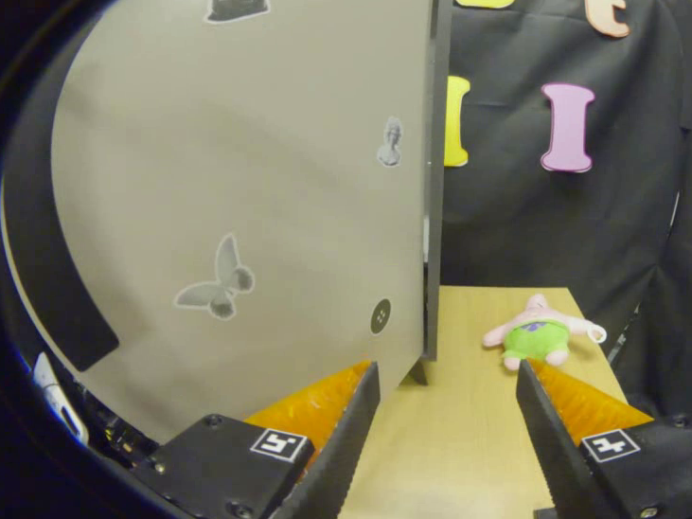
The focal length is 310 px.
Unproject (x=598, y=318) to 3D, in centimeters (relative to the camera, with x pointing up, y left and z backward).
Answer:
(-24.5, -82.2, -73.9)

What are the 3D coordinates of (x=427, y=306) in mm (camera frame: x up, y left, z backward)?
(-63, -94, -344)

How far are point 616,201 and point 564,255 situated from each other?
24.2 cm

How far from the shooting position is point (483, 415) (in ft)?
1.275

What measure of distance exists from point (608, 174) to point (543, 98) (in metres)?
0.298

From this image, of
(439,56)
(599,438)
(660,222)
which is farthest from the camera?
(660,222)

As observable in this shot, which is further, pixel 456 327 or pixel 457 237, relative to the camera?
pixel 457 237

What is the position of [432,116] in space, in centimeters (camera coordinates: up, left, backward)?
(16.1, -7.6, -26.2)

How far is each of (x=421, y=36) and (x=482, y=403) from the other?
1.886ft

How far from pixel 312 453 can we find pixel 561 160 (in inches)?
32.77

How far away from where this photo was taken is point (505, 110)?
1.973 feet

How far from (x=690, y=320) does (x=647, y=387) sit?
14.90 inches

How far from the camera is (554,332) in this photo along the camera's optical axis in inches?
15.95

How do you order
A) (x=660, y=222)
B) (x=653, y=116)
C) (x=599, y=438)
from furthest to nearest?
(x=660, y=222)
(x=653, y=116)
(x=599, y=438)

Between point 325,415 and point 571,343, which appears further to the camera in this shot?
point 571,343

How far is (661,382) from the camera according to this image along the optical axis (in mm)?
524

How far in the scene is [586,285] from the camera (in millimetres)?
707

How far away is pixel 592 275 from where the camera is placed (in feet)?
2.246

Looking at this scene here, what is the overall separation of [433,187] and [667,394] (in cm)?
115.0

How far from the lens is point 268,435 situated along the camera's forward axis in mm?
86

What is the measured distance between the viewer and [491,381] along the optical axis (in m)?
0.451

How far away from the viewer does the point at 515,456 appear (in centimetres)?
29.9
